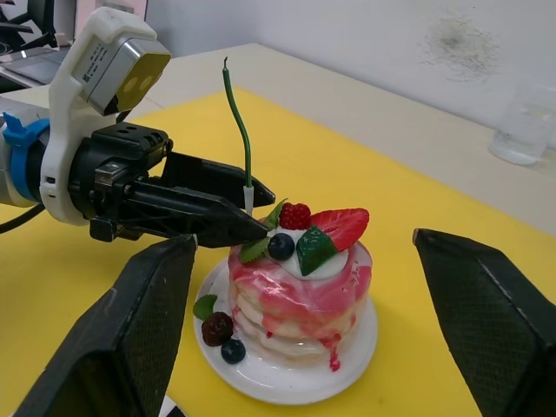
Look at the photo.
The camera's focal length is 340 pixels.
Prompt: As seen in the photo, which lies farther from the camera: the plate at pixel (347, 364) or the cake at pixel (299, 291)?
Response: The plate.

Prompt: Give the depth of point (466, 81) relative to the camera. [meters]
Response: 0.578 meters.

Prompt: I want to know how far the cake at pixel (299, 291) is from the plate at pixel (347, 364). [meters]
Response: 0.066 meters.

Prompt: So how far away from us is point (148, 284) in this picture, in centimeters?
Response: 6.9 centimeters.

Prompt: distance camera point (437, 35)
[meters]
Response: 0.579 meters.

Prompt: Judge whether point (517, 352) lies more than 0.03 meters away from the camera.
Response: Yes.

